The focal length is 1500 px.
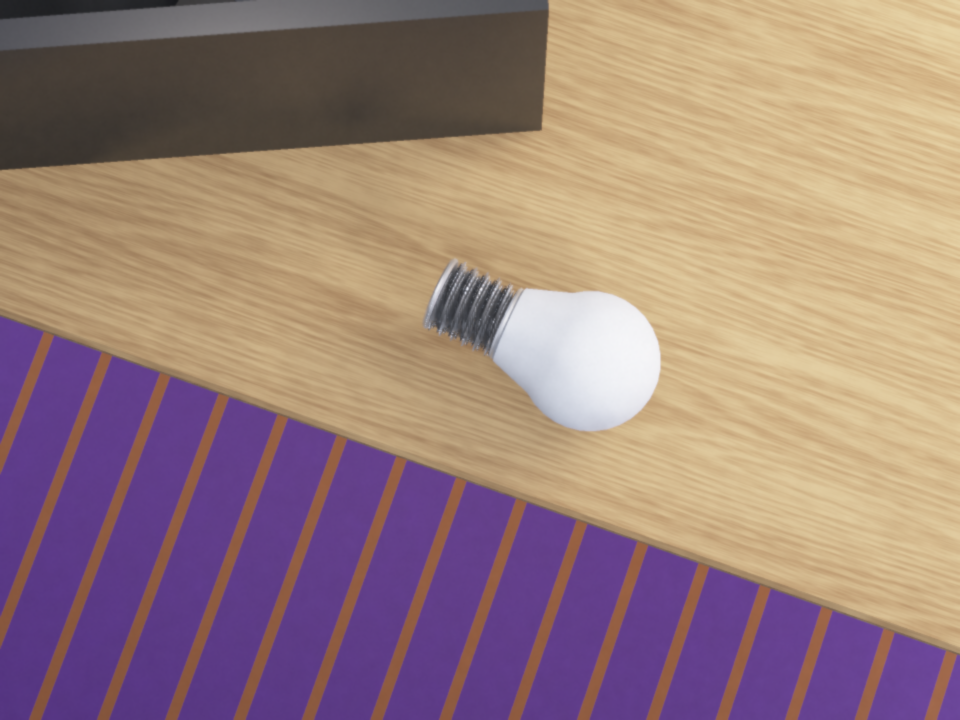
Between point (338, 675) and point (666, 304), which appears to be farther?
point (338, 675)

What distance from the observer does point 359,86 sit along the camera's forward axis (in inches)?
17.96

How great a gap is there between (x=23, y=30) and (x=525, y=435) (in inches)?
8.16

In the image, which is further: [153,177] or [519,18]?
[153,177]

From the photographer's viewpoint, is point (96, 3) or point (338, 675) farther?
point (338, 675)

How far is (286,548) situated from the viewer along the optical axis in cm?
130.9

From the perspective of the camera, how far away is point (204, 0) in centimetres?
52.5

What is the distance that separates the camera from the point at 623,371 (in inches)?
18.37

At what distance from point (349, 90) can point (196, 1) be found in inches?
3.88

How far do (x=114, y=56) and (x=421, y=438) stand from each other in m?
0.166

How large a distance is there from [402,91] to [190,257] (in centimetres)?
10.4

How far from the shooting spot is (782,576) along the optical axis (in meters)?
0.500

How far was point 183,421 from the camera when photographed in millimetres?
1324

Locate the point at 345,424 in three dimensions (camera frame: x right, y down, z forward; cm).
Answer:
(-4.6, 2.2, 51.0)

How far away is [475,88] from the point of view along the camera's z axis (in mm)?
466

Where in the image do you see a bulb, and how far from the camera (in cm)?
(554,345), 46.9 cm

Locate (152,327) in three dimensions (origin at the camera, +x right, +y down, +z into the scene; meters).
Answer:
(-0.112, -0.011, 0.515)

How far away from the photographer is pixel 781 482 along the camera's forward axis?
50.4 centimetres
